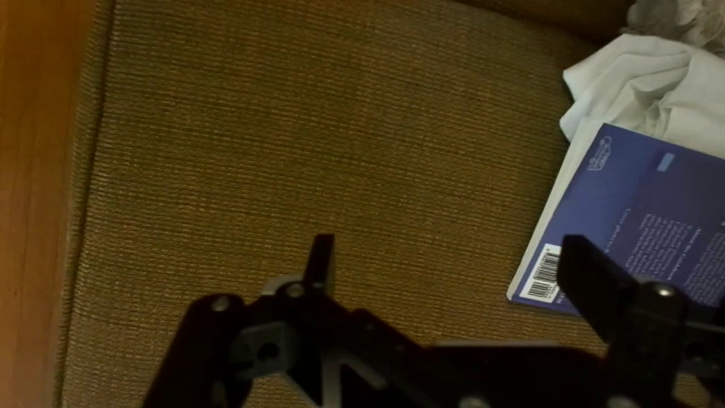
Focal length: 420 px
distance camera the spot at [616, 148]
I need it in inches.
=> 11.9in
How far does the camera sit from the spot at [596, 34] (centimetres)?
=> 33.6cm
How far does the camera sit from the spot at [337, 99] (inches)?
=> 11.7in
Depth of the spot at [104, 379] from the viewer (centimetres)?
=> 31.1cm
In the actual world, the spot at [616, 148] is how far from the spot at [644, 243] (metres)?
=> 0.086m
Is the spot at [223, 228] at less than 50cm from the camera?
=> yep
